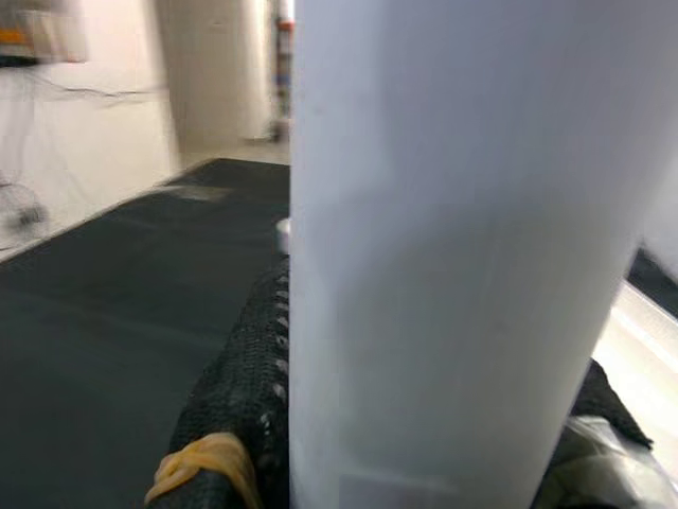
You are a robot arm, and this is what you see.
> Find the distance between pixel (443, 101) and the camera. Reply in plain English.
The range from the camera to pixel (443, 101) is 1.9 inches.
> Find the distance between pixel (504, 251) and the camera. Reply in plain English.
The range from the camera to pixel (504, 251) is 2.1 inches.
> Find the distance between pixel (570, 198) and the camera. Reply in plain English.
The range from the camera to pixel (570, 198) is 2.0 inches.
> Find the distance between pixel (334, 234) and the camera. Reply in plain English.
The range from the camera to pixel (334, 234) is 2.3 inches.
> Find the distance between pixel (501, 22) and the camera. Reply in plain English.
The range from the camera to pixel (501, 22) is 1.8 inches.
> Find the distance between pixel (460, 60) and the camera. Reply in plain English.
The range from the camera to pixel (460, 60) is 1.8 inches.
